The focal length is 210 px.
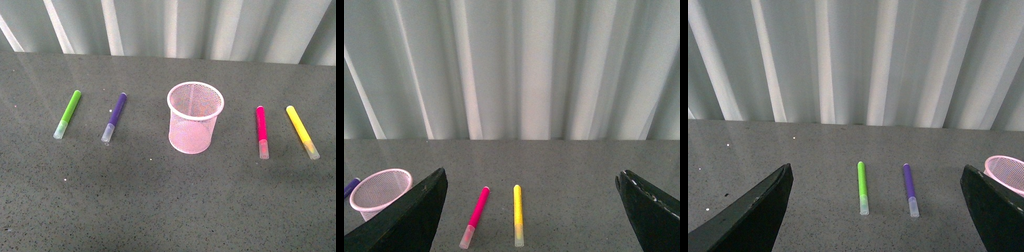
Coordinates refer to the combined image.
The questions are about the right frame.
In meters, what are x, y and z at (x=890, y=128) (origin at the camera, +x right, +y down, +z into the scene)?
(0.111, -0.004, 0.668)

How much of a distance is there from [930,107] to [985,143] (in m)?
0.19

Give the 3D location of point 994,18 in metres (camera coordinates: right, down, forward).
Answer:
(0.344, -0.273, 0.516)

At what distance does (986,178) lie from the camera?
8.6 centimetres

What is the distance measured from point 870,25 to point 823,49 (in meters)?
0.14

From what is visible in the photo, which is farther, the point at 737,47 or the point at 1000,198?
the point at 737,47

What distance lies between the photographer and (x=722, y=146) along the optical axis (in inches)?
21.64

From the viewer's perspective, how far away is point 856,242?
33.9 cm

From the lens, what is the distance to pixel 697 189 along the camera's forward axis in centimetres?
42.4

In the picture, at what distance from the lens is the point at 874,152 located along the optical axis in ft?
1.80

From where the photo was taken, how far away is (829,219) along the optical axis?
0.38m

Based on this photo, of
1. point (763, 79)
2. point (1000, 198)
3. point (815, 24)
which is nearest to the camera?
point (1000, 198)

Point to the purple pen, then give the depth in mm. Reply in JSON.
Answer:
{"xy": [909, 189], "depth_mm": 435}

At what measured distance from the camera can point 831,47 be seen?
20.81 inches

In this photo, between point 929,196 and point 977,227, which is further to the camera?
point 929,196

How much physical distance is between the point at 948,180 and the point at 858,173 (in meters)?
0.20

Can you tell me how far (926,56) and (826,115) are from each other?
33.6 cm

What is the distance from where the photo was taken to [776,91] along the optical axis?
60.1 cm
